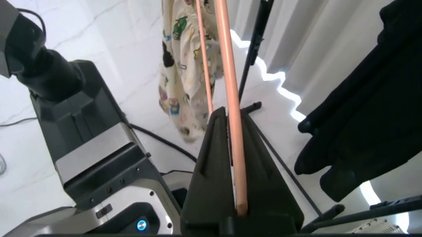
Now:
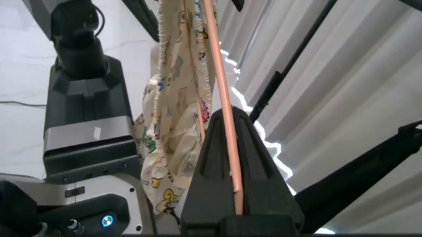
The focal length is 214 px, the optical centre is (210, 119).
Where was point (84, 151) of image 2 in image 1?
[96, 172]
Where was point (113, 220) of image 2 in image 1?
[146, 223]
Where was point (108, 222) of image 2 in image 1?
[142, 226]
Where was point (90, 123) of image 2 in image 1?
[90, 143]
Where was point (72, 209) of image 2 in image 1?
[108, 225]
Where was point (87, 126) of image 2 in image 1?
[88, 146]
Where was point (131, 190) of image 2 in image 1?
[151, 194]
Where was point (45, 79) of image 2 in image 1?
hidden
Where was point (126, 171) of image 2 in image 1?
[140, 176]
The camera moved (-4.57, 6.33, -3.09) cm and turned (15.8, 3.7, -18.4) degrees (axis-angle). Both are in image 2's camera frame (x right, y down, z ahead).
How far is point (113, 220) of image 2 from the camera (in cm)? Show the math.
Match in image 1: (146, 223)
Lens distortion: small
With the camera's turn undone = (146, 223) rotated by (-15.8, -3.7, 18.4) degrees = (70, 277)
Disparity in y = 277 - 220 = 57 px
Pixels from centre = 277 - 119 = 158 px
Depth = (focal length * move down - pixels from centre * move ahead) / disparity = (214 * 6.33 - 158 * (-3.09)) / 57 = (1354.62 - (-488.22)) / 57 = 1842.84 / 57 = 32.3 cm
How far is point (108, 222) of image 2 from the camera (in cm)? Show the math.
Match in image 1: (142, 226)
Lens distortion: small
With the camera's turn undone = (142, 226) rotated by (-15.8, -3.7, 18.4) degrees = (63, 279)
Disparity in y = 279 - 222 = 57 px
Pixels from centre = 279 - 119 = 160 px
Depth = (focal length * move down - pixels from centre * move ahead) / disparity = (214 * 6.33 - 160 * (-3.09)) / 57 = (1354.62 - (-494.4)) / 57 = 1849.02 / 57 = 32.4 cm
